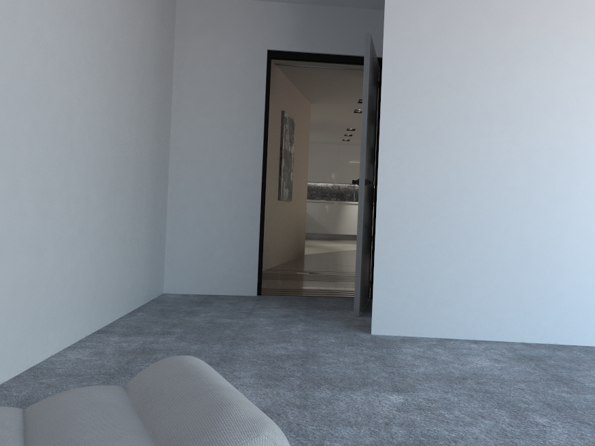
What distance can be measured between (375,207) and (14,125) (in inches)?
124

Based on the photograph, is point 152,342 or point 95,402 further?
point 152,342

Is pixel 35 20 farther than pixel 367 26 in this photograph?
No

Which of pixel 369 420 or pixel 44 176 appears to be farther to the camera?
pixel 44 176

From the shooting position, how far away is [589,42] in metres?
3.39

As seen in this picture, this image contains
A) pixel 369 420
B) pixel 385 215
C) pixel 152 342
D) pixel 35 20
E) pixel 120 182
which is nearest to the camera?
pixel 369 420

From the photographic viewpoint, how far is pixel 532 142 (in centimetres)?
346

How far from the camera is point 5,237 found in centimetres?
254

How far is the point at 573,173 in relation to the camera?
342 centimetres

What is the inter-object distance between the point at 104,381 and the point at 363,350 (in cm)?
130

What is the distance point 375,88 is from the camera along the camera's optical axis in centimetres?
486

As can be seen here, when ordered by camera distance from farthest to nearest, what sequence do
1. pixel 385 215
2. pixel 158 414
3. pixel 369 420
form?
pixel 385 215 → pixel 369 420 → pixel 158 414

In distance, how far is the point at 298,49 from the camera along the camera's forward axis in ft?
16.7

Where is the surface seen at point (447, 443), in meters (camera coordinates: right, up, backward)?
(0.49, -0.72, -1.93)

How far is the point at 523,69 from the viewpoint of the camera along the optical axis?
3.46 meters

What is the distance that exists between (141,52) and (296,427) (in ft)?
9.92

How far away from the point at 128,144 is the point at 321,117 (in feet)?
24.9

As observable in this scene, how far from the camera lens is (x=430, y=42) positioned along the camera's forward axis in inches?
140

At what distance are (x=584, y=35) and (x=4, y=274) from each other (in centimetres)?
328

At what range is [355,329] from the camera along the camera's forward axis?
3.80 metres

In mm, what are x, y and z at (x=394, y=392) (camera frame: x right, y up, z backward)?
(405, -707, -2481)

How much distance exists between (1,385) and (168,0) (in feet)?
11.0

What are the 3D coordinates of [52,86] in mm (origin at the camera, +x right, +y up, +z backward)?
(-1109, 624, -2882)
